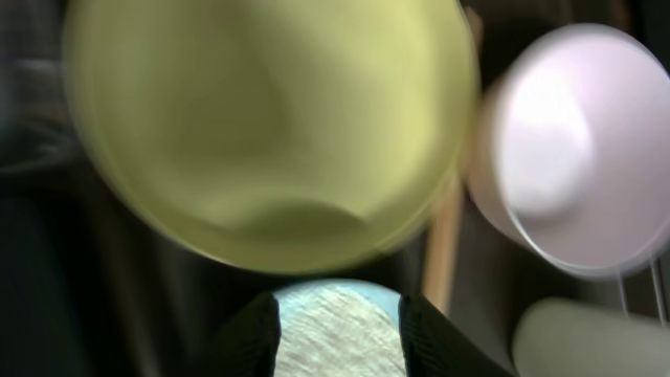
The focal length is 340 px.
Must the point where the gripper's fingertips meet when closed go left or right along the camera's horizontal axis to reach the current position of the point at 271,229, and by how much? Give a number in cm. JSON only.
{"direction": "left", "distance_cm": 3.3}

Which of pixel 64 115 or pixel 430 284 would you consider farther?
pixel 430 284

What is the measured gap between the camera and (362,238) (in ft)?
0.611

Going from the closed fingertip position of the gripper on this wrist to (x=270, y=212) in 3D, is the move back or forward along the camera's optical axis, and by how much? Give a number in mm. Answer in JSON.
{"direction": "forward", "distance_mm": 79}

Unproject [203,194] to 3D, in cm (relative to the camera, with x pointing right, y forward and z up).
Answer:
(-6.6, 16.7, -0.2)

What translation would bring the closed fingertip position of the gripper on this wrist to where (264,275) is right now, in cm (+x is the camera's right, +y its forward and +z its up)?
(-3.7, 7.9, -1.1)

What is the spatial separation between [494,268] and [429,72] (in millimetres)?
122

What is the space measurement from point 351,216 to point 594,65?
153 mm

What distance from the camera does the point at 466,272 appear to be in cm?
20.1

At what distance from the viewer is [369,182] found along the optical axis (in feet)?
0.609

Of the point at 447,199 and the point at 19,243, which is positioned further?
the point at 447,199

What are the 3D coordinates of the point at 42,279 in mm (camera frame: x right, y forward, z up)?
(-133, 151, -40)

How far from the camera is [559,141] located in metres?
0.209

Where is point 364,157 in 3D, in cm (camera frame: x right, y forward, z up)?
(1.5, 18.5, 1.7)

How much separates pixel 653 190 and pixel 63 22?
30.2 cm

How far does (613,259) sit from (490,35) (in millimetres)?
140

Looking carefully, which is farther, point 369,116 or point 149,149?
point 369,116

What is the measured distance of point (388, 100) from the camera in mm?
186

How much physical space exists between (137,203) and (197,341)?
73mm

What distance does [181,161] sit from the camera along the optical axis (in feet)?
0.541

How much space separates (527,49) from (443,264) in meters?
0.142

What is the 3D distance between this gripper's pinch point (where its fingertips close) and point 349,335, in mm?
99

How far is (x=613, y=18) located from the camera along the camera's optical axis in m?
0.221

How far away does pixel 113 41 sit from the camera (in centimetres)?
15.7

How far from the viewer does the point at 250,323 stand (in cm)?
7.3
